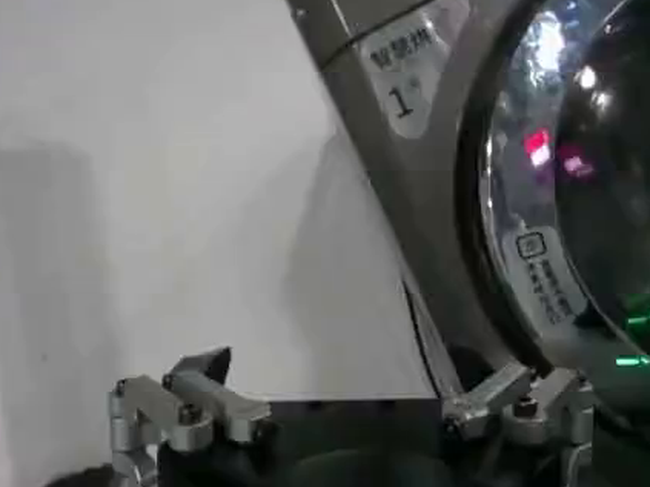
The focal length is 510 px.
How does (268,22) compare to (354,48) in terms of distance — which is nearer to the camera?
(354,48)

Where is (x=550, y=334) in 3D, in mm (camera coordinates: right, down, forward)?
(220, 88, 495)

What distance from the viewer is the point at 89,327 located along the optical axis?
140.0 centimetres

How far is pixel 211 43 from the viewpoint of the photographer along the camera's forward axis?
1.363 m

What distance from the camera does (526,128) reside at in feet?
1.606

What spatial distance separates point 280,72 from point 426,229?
0.919m

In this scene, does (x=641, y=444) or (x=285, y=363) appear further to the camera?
(x=285, y=363)

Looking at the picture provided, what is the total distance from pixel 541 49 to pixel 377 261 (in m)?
0.836

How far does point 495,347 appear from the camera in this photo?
1.793 ft

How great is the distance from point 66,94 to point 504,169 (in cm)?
134.6

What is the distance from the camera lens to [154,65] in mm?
1386

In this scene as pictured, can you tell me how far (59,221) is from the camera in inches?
55.86

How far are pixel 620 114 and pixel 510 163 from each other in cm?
11.7

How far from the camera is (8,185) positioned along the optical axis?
4.743 feet

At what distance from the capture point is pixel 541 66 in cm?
48.5

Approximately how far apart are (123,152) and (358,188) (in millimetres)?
659

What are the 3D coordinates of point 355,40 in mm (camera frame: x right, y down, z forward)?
(33, -221, 549)

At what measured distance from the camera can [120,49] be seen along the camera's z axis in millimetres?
1402

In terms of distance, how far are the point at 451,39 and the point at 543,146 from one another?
0.149 m

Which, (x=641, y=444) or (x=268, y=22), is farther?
(x=268, y=22)

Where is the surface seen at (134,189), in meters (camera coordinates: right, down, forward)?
(-0.523, -0.148, 1.386)
